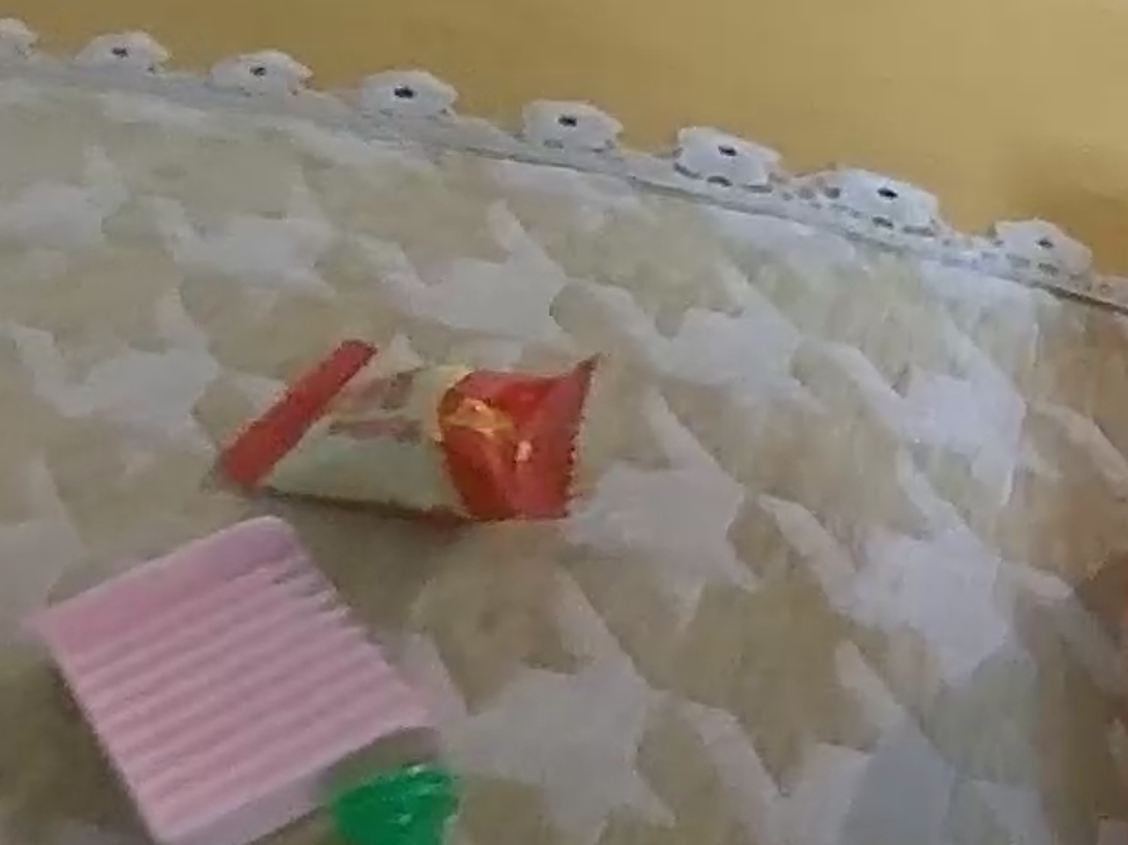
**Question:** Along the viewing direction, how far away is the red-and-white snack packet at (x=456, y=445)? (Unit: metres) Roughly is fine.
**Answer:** The camera is 0.19 m from the red-and-white snack packet at (x=456, y=445).

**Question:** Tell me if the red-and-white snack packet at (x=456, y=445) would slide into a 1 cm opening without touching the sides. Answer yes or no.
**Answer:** no

